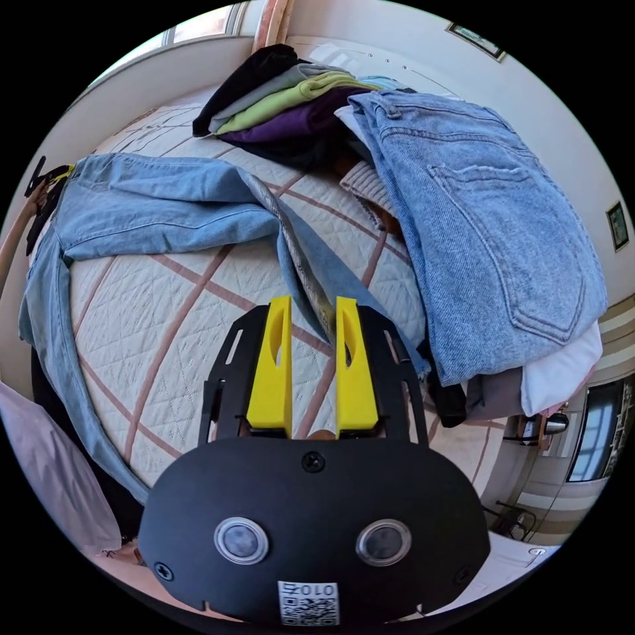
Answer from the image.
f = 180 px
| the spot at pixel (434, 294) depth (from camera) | 120 millimeters |
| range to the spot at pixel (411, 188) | 116 millimeters |
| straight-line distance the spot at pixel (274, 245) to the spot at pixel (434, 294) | 194 millimeters |
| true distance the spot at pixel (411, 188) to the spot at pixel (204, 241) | 225 millimeters |
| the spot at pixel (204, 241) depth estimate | 187 millimeters |
